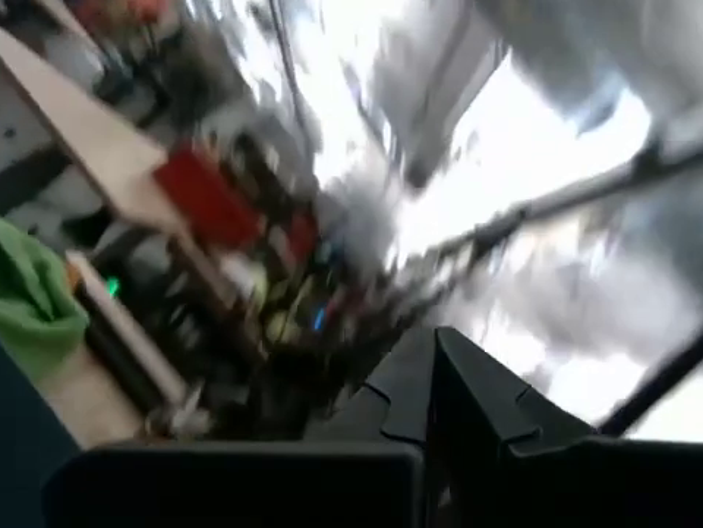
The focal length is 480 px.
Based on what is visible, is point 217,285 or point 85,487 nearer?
point 85,487

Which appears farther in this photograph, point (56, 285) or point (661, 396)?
point (661, 396)

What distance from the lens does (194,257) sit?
186.4cm

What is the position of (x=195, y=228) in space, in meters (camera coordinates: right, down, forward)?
(-0.673, -0.156, 2.136)

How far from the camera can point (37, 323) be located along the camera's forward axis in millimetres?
512

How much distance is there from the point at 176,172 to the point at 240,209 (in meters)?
0.316

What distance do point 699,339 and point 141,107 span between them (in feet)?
17.447

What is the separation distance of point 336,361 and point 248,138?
500.2 cm

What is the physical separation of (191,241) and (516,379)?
200.1 centimetres

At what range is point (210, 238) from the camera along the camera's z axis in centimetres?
217.1

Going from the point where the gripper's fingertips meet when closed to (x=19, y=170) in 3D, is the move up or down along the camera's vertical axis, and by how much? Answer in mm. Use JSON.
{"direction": "up", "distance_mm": 323}

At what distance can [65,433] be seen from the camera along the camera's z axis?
1.118ft

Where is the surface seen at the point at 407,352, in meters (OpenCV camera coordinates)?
(0.011, 0.017, 0.088)

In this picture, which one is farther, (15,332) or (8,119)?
(8,119)

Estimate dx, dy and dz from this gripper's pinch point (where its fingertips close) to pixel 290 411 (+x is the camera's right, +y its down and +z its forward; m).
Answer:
(-0.087, 0.144, 0.428)

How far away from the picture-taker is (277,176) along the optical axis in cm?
525.5

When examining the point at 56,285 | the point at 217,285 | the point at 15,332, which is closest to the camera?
the point at 15,332

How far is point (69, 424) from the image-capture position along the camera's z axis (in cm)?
55.4

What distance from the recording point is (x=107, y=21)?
4759 mm

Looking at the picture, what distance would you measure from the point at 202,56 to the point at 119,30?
2.514 feet

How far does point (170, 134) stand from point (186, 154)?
3.196 metres

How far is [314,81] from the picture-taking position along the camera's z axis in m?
4.812

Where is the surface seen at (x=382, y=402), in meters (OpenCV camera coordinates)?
(0.005, 0.020, 0.069)

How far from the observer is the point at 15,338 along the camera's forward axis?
495mm

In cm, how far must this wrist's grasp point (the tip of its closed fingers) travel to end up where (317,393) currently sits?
48.6

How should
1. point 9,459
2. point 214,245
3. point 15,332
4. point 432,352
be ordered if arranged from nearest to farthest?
1. point 432,352
2. point 9,459
3. point 15,332
4. point 214,245

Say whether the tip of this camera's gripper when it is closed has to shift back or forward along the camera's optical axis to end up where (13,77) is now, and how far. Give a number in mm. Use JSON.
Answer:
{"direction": "forward", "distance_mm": 1304}
